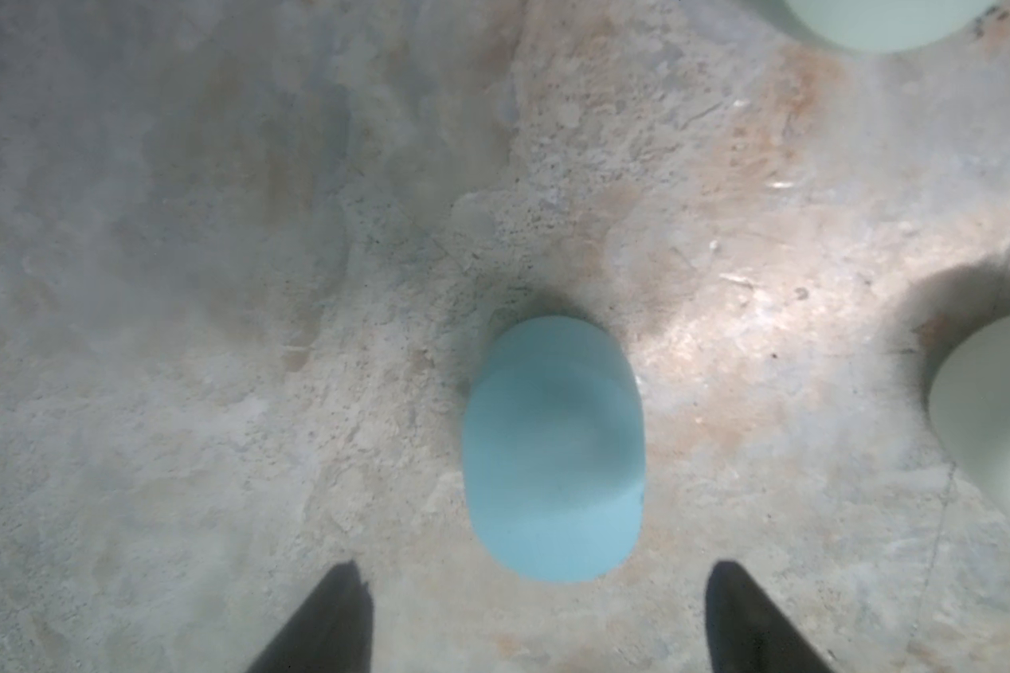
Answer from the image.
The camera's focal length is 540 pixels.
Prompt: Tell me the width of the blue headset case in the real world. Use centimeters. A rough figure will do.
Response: 4

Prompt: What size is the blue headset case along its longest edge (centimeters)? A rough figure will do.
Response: 6

